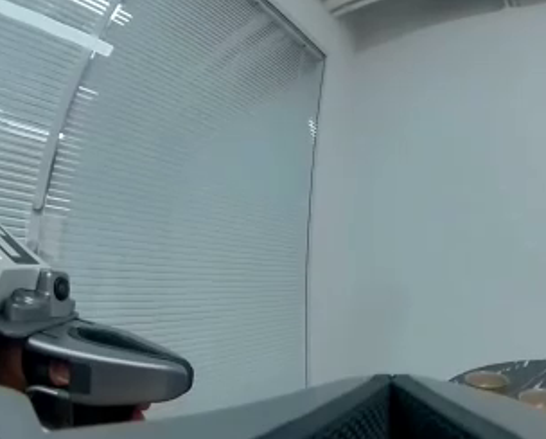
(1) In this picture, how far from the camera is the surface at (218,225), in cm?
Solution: 119.7 centimeters
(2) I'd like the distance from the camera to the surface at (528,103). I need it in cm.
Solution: 87.7 centimeters
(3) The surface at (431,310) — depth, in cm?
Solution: 109.9 centimeters
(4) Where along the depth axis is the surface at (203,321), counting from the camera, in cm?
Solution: 110.2 centimeters
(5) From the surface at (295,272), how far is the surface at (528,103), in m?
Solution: 1.481 meters
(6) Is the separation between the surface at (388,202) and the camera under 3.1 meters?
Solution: yes
